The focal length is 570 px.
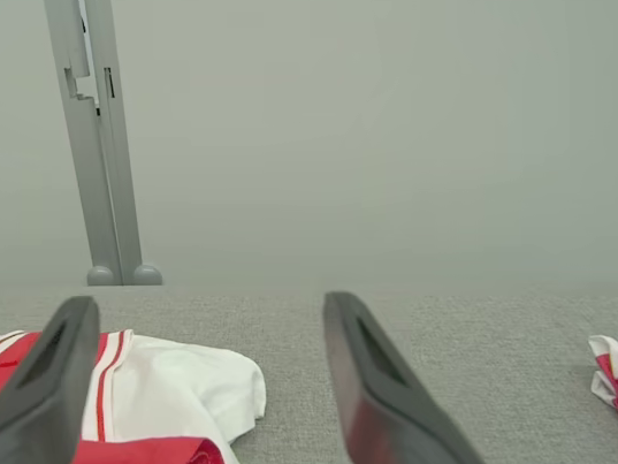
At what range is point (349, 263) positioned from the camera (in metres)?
0.767

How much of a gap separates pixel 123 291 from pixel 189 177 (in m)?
0.305

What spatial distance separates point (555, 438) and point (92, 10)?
60.9cm

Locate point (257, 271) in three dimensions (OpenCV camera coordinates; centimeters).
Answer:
(-6.9, 5.2, 76.2)

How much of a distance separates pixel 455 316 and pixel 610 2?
0.441 m

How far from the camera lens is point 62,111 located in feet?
2.204

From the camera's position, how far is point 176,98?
2.216ft

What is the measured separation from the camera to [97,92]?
666mm

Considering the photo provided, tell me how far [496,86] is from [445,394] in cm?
46.0

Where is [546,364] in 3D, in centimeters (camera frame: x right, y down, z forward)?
(13.5, 7.8, 36.0)

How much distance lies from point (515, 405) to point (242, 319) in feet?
0.563

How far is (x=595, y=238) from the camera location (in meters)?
0.766

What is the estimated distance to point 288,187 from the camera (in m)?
0.723

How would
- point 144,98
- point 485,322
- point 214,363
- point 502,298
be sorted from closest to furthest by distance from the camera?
point 214,363
point 485,322
point 502,298
point 144,98

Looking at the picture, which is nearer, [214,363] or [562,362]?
[214,363]

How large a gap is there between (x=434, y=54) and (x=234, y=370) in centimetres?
49.4

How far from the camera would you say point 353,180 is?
723mm

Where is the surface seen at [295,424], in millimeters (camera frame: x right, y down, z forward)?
(-7, 100, 295)

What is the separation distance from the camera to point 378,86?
68.4 centimetres

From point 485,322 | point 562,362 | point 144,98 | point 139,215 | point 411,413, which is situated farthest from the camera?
point 139,215

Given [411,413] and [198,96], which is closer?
[411,413]

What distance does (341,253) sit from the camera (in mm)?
762

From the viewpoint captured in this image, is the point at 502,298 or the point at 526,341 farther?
the point at 502,298
